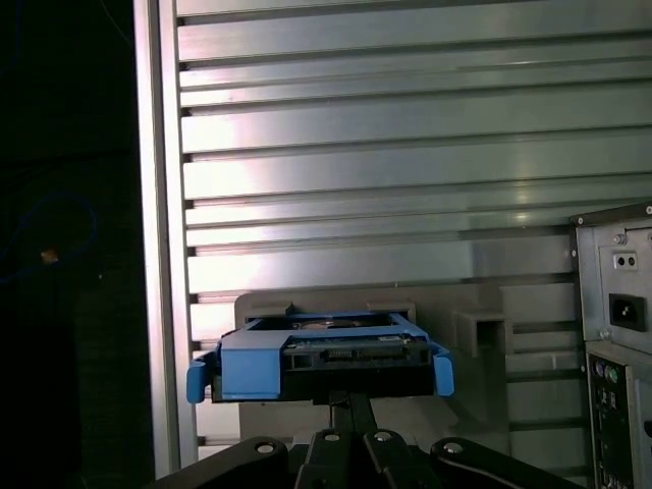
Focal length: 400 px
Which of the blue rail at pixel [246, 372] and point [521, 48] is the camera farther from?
point [521, 48]
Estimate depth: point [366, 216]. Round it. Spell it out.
thirty-four centimetres
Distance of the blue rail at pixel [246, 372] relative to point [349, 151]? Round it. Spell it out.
twenty-two centimetres
